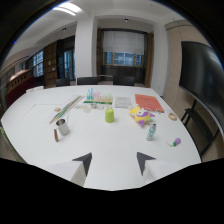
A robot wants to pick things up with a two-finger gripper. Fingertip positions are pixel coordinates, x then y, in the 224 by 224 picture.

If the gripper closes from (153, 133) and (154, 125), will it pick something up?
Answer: Yes

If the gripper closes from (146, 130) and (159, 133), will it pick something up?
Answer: No

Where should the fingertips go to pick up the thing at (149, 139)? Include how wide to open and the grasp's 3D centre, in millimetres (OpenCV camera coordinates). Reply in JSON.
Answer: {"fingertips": [[146, 127], [159, 130]], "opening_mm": 79, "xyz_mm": [235, 93, 454]}

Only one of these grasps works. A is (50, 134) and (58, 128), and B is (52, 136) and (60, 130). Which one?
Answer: B

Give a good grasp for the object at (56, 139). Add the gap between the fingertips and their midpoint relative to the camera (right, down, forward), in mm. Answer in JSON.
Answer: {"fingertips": [[52, 136], [59, 130]], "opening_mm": 63, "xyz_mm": [-343, 129, 446]}

